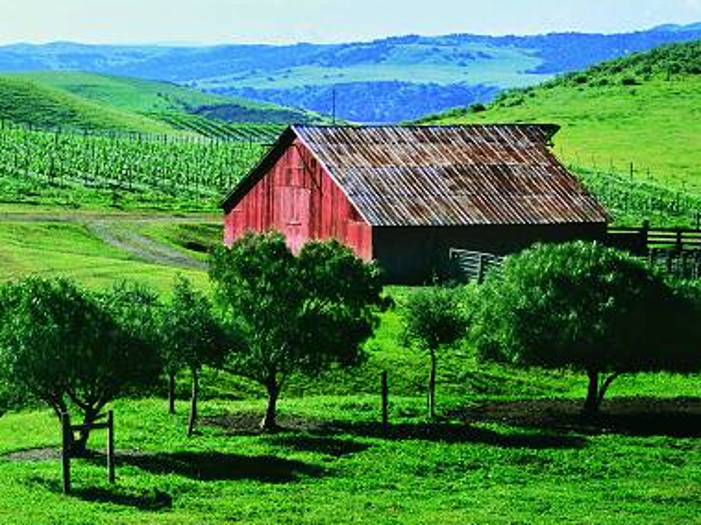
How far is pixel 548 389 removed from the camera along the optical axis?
64.3 meters

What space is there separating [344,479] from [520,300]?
13.7 m

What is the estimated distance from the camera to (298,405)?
190 feet

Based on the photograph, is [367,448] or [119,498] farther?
[367,448]

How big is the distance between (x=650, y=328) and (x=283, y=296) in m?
13.1

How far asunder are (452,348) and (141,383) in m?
18.3

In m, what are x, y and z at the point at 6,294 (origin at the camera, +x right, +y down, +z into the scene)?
(-10.35, 0.96, 47.49)

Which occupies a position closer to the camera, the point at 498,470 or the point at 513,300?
the point at 498,470

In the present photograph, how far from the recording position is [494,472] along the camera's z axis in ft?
156

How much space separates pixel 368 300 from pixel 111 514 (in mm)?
18116

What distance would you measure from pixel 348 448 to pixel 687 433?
39.0 ft

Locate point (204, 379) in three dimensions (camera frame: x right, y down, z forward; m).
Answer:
(-5.58, 4.50, 61.05)

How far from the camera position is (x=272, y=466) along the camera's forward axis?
154 feet

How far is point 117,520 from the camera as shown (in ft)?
130

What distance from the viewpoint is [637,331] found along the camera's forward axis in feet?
187

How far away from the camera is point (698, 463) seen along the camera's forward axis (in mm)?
49908

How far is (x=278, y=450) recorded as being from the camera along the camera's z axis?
4955 cm

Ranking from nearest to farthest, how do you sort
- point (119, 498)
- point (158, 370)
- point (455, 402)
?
point (119, 498)
point (158, 370)
point (455, 402)

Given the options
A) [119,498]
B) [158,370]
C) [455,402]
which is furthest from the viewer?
[455,402]

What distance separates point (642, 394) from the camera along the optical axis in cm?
6309

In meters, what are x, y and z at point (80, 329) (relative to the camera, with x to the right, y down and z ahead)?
(-8.01, 2.00, 47.04)

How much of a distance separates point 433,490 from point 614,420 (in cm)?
1283
